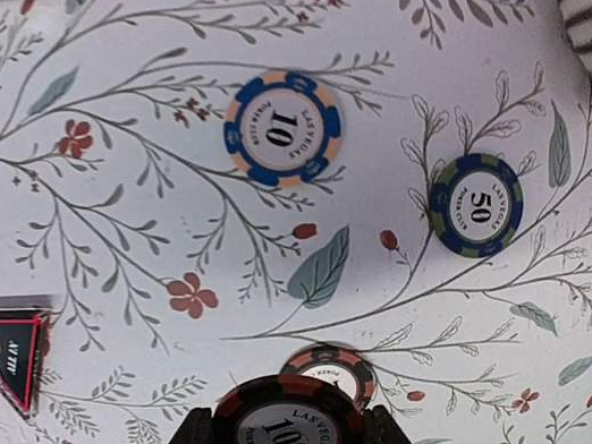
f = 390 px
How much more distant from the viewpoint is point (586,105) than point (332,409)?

around 4.4 centimetres

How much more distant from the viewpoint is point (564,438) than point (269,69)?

around 3.2 centimetres

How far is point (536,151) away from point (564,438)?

around 16.3 centimetres

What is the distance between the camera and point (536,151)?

around 13.2 centimetres

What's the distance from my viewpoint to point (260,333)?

around 14.2 centimetres

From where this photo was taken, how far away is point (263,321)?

around 14.1 centimetres

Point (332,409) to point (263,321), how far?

around 6.0 centimetres

